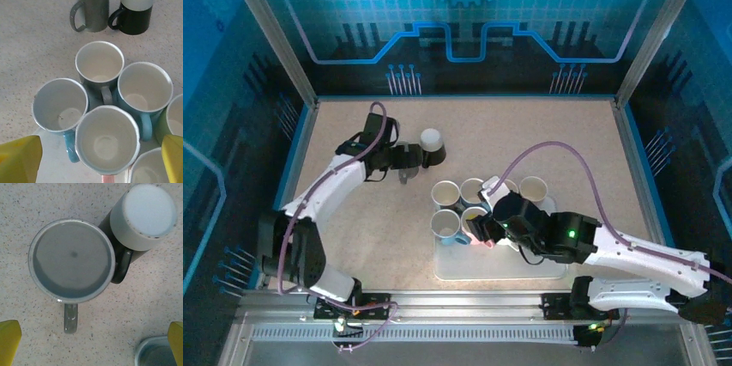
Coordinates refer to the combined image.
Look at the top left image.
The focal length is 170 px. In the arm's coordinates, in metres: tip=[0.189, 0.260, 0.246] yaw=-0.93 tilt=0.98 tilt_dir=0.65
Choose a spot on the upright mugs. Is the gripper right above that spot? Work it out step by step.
Upright mugs: at (98, 64)
Going straight down, the gripper lands at: (102, 162)
Offset right in the picture ~ -0.005 m
Offset up in the picture ~ 0.170 m
Picture right, in the arm's axes = (cos(yaw), sin(yaw)) = (cos(-0.93), sin(-0.93)) = (0.598, -0.802)
Picture up, in the arm's axes = (-sin(yaw), cos(yaw)) = (0.802, 0.598)
Move = offset right * picture right + offset up * picture up = -0.005 * (0.598, -0.802) + 0.170 * (0.802, 0.598) = (0.133, 0.106) m
Target = tip + move = (0.189, 0.260) + (0.133, 0.106) = (0.322, 0.366) m
Length of the move = sqrt(0.133**2 + 0.106**2) = 0.170 m
Lined up (within 0.02 m)? 0.170 >= 0.02, so no
